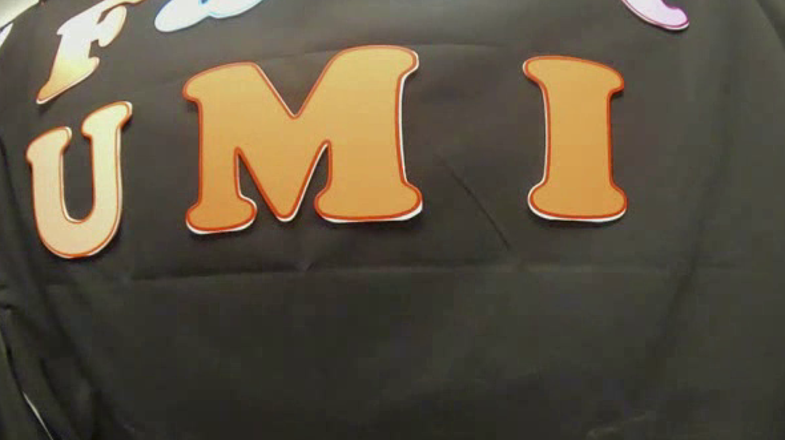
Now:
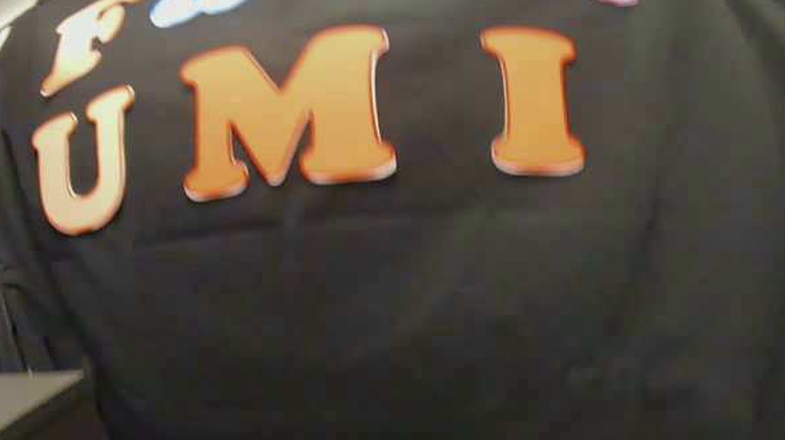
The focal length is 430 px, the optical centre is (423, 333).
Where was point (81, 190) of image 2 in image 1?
[76, 213]
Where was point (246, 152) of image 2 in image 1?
[255, 183]
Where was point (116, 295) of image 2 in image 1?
[115, 329]
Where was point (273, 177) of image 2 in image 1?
[284, 213]
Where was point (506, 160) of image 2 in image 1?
[542, 204]
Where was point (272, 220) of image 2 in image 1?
[283, 261]
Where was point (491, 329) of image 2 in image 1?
[513, 385]
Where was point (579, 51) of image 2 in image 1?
[626, 82]
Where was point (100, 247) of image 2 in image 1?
[97, 277]
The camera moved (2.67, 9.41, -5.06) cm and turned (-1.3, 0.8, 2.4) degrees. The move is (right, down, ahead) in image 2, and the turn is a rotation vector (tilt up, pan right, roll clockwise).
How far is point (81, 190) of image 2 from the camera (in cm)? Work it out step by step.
In image 1: (76, 213)
Lens distortion: too large to triangulate
Estimated depth ≈ 64.3 cm
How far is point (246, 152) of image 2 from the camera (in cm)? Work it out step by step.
In image 1: (255, 183)
Lens distortion: too large to triangulate
Estimated depth ≈ 66.5 cm
